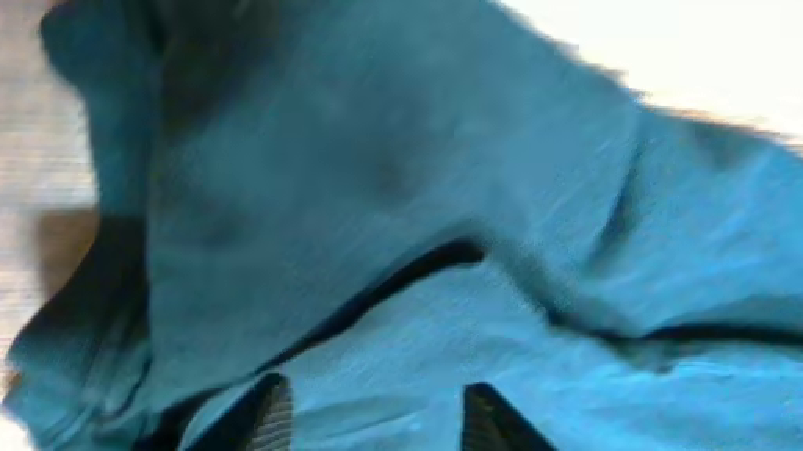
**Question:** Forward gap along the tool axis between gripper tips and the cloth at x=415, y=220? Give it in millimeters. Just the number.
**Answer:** 42

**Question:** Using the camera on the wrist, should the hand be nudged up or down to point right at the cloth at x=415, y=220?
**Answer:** up

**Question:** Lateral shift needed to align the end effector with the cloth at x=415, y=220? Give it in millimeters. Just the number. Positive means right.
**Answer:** 9

